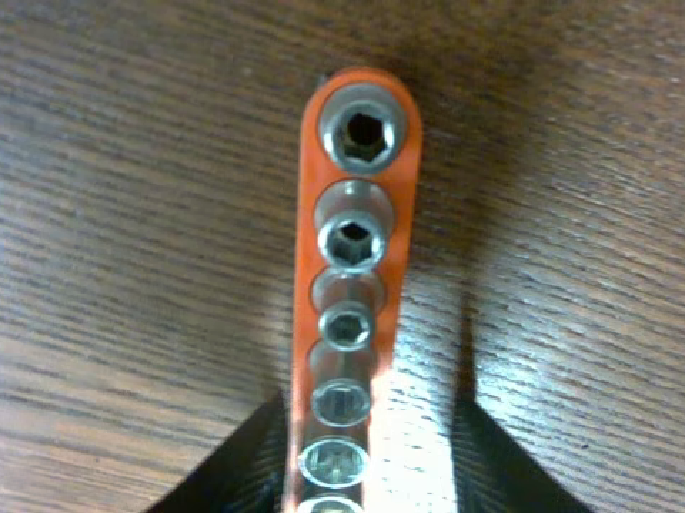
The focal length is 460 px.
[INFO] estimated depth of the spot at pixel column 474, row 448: 7 cm
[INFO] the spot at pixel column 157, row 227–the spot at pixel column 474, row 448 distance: 7 cm
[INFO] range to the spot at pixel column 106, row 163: 8 cm
